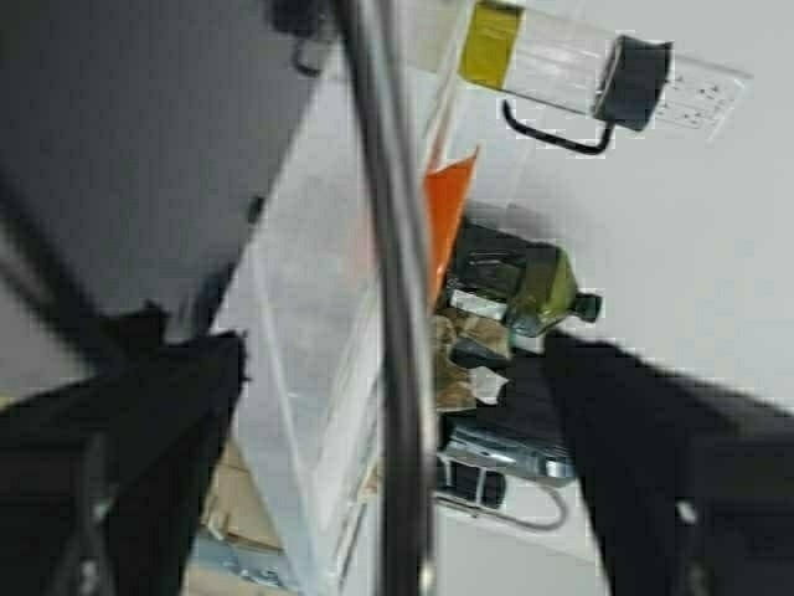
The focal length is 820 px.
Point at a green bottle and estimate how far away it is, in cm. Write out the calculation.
Position in the image: (511, 279)
Endpoints: (513, 331), (537, 244)
Apparent span = √((537 - 513)² + (331 - 244)²) = 90 px
True span ≈ 13.2 cm
Depth = focal length × true span / apparent span = 820 × 13.2 / 90 = 120.3 cm
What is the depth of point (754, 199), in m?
1.06
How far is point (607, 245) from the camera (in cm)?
121.5
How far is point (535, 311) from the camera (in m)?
1.17
